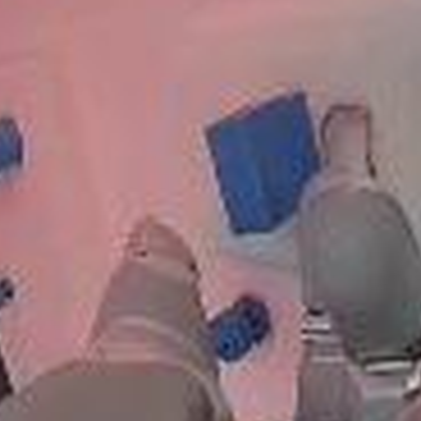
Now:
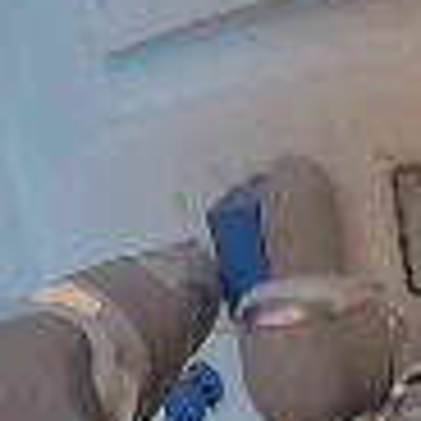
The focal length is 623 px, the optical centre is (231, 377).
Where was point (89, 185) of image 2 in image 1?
[158, 103]
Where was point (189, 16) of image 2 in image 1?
out of view
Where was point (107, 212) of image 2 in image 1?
[174, 132]
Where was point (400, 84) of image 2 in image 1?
out of view
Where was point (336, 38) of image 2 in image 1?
out of view
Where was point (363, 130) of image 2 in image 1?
out of view
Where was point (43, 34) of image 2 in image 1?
out of view
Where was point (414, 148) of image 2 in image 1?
out of view
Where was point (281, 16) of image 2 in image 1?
out of view
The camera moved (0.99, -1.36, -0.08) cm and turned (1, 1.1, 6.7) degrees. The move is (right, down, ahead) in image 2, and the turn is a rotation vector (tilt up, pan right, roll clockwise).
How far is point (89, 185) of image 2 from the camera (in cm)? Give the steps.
In image 1: (158, 103)
Lens distortion: too large to triangulate
Depth ≈ 18.4 cm
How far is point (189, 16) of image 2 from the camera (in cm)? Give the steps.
In image 1: out of view, so can't triangulate
Depth ≈ 12.7 cm
